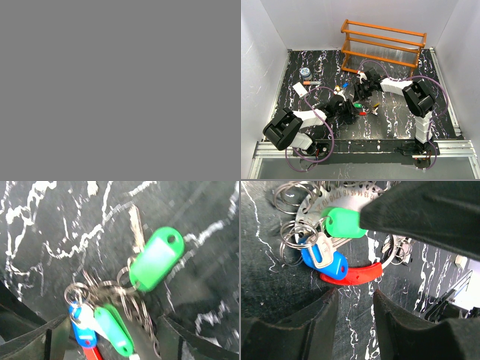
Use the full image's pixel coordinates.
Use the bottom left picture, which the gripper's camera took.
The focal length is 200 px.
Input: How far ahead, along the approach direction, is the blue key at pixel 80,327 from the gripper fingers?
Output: 2.1cm
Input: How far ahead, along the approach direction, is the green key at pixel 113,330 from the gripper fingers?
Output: 0.6cm
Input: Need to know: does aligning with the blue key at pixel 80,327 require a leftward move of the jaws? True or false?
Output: true
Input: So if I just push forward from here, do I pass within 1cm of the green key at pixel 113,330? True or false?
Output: false
